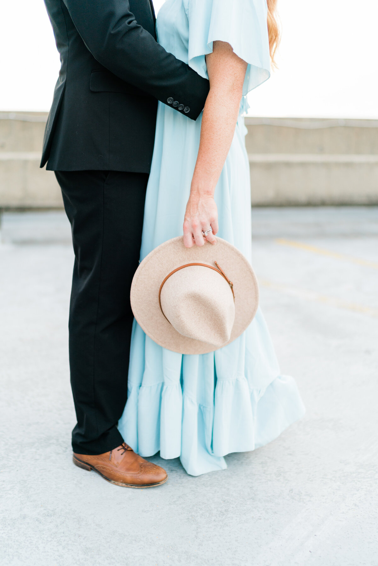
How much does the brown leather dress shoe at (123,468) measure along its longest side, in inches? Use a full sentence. At full length, the brown leather dress shoe at (123,468) measures close to 11.1 inches.
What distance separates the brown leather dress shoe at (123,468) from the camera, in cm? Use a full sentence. In camera coordinates, the brown leather dress shoe at (123,468) has a depth of 222.9 centimetres.
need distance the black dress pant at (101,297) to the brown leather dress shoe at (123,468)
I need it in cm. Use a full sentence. The estimated distance from the brown leather dress shoe at (123,468) to the black dress pant at (101,297) is 50.6 centimetres.
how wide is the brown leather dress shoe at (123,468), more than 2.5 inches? Yes.
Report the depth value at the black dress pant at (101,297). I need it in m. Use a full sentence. The z-distance from the camera to the black dress pant at (101,297) is 2.159 metres.
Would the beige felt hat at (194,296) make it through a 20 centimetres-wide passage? No.
